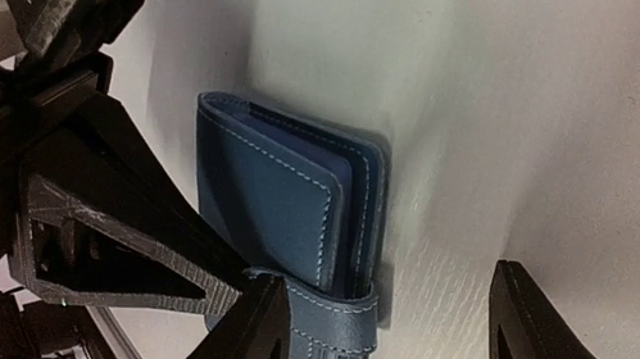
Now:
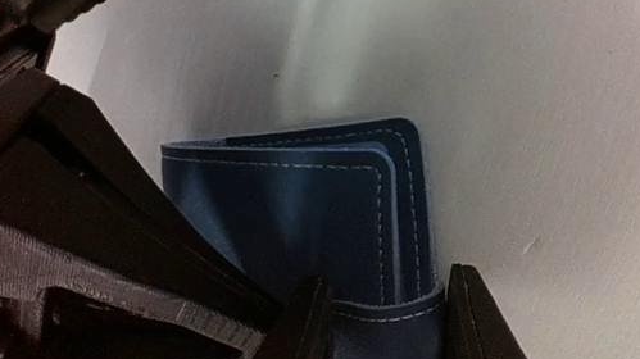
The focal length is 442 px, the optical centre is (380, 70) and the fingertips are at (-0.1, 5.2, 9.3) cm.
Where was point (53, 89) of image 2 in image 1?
[92, 99]
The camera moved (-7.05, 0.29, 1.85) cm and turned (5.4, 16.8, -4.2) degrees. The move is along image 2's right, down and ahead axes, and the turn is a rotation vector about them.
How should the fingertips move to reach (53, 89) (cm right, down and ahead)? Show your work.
Match in image 1: (92, 99)
Lens distortion: too large to triangulate
Estimated depth: about 8.3 cm
Right of the camera: about -7.6 cm
Down from the camera: about 0.4 cm
Offset = (right, down, depth) - fingertips = (-7.6, 0.4, 8.3) - (-0.1, 5.2, 9.3) = (-7.5, -4.8, -1.0) cm
Between the fingers? no
